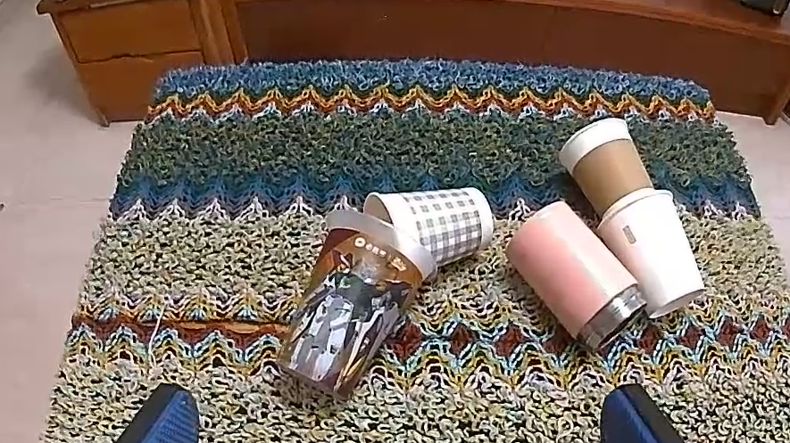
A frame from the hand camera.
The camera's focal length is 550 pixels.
<question>Would the printed cup at [370, 270] make it through a 10 cm-wide passage?
A: No
B: Yes</question>
<answer>B</answer>
<question>What width must the gripper clear to close on the pink tumbler?
A: 6.2 cm
B: 4.0 cm</question>
<answer>A</answer>
<question>In terms of distance to the camera, which is greater: the pink tumbler or the brown cup at [602, 158]?
A: the pink tumbler
B: the brown cup</question>
<answer>B</answer>
<question>What's the z-distance of the white cup at [642, 230] from the camera?
A: 232.7 cm
B: 71.4 cm
C: 128.9 cm
D: 39.5 cm</question>
<answer>D</answer>
<question>Along whichever side is longest, how long is the printed cup at [370, 270]?
A: 11.8 cm
B: 8.1 cm
C: 3.8 cm
D: 5.5 cm</question>
<answer>A</answer>
